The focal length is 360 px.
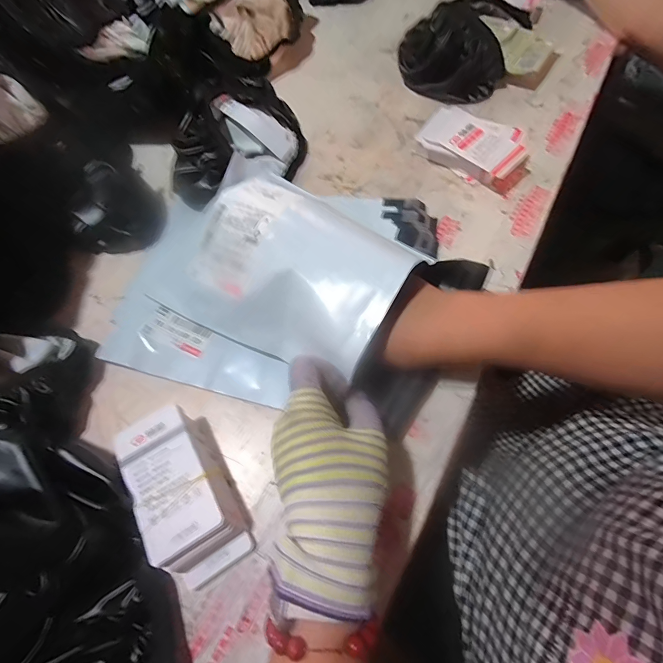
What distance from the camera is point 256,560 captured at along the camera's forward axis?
28.1 centimetres

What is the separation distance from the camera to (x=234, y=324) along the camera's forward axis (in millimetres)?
345

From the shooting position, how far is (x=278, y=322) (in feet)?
1.062

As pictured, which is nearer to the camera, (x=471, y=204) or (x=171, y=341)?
(x=171, y=341)

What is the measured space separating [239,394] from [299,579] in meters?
0.175

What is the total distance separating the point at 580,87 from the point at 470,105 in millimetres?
154

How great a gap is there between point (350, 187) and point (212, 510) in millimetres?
374

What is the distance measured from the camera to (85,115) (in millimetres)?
481

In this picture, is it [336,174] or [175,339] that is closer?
[175,339]

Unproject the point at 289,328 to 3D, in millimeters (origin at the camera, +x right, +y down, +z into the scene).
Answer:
(-37, -3, 319)

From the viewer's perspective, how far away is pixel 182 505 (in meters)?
0.268

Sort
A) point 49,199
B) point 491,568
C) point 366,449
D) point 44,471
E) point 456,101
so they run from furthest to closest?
point 456,101
point 49,199
point 491,568
point 44,471
point 366,449

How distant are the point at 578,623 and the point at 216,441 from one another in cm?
27.6

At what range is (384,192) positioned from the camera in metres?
0.439

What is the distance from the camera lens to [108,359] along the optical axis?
0.354m

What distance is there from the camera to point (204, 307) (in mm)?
355

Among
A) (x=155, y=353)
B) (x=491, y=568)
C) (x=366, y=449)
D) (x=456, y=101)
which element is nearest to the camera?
(x=366, y=449)

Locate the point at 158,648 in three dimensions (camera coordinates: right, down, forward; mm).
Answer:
(-119, 219, 251)

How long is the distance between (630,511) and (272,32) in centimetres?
67.3

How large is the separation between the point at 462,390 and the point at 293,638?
222mm

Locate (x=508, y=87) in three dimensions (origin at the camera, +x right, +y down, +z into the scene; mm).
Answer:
(245, -338, 504)

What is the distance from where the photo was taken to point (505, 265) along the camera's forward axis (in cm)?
38.2

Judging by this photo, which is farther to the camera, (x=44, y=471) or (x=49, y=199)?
(x=49, y=199)
